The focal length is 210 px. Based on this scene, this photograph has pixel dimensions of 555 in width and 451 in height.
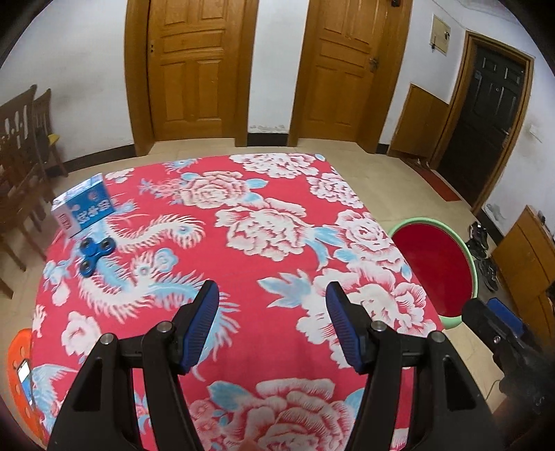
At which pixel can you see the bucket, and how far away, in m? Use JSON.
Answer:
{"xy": [434, 264], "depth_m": 0.419}

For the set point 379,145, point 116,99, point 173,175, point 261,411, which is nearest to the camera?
point 261,411

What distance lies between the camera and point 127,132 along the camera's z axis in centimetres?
133.3

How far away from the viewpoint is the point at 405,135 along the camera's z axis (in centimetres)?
185.5

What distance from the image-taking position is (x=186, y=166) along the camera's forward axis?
15.76 inches

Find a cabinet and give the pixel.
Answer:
(527, 264)

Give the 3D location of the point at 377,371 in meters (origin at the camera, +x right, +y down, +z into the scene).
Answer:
(0.033, 0.046, 0.051)

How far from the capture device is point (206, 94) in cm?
148.8

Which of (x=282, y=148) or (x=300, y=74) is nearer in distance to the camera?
(x=300, y=74)

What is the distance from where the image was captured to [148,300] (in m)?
0.200

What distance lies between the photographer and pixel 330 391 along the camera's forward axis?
0.154 m

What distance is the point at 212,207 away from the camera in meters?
0.316

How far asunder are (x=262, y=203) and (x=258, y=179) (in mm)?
69

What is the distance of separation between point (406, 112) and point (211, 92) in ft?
6.236

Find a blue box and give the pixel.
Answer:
(87, 208)

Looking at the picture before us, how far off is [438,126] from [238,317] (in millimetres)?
2846

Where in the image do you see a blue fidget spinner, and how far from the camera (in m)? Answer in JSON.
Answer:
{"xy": [95, 252], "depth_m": 0.219}

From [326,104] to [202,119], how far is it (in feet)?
3.854

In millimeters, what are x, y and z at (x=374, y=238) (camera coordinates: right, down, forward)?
(154, 14, 304)

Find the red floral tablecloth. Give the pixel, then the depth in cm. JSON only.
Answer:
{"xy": [278, 226], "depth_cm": 30.2}

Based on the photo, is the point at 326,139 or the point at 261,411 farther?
the point at 326,139

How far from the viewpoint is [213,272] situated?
0.785ft
